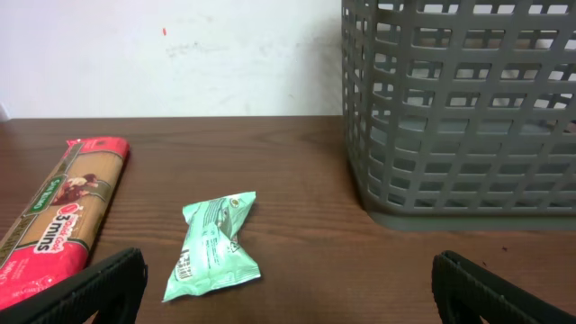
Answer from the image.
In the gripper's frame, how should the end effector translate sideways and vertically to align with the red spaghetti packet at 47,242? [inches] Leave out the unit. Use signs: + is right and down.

(-9.1, 4.6)

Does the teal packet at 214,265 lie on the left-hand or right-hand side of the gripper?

left

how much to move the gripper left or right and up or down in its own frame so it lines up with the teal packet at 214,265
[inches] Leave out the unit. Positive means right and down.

(-2.5, 4.6)

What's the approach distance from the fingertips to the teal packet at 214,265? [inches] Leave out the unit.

4.6

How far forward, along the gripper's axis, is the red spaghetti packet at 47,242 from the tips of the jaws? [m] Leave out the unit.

0.142

